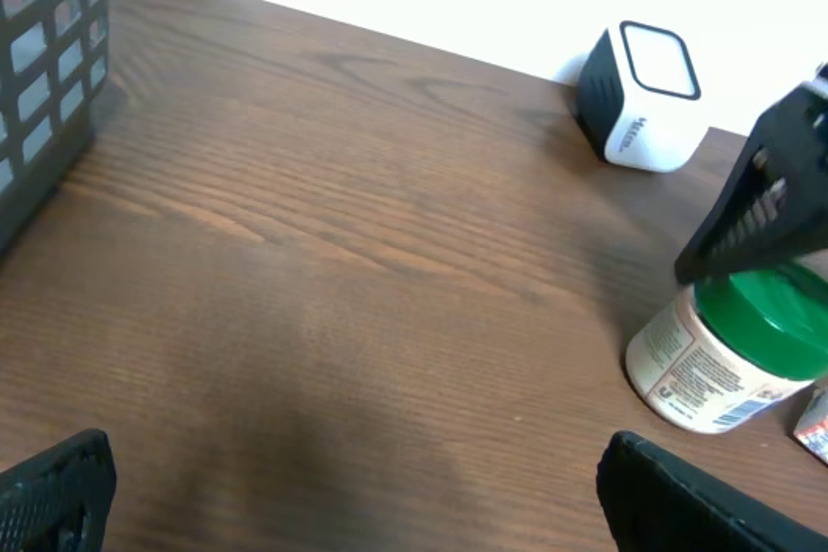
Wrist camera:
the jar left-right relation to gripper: right
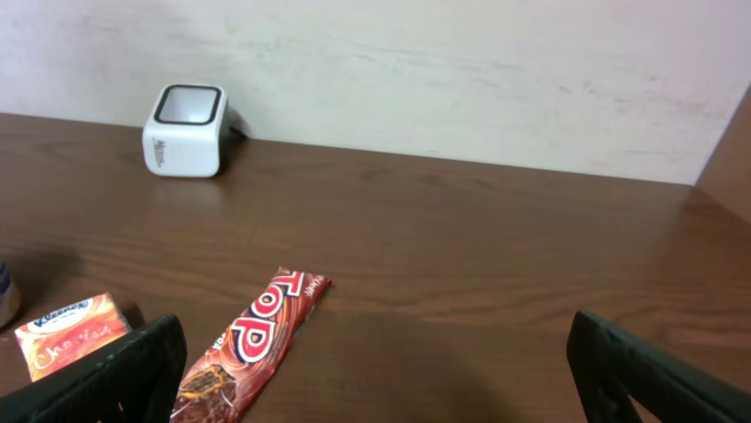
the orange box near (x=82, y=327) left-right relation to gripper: left
